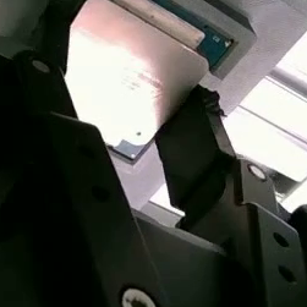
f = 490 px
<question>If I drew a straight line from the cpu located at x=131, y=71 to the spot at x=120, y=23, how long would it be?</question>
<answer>0.6 inches.</answer>
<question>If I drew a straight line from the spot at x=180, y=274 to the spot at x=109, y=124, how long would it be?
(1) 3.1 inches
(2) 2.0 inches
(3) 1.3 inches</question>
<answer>1</answer>
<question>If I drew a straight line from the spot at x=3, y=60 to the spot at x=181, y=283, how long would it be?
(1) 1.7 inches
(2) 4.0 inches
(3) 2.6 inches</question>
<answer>3</answer>
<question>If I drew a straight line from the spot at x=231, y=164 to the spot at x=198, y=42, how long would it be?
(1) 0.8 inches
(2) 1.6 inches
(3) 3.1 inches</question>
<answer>2</answer>
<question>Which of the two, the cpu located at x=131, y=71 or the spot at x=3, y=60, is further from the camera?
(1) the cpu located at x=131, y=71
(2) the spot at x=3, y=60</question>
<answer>1</answer>
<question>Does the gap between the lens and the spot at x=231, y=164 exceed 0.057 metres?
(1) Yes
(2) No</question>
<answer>1</answer>
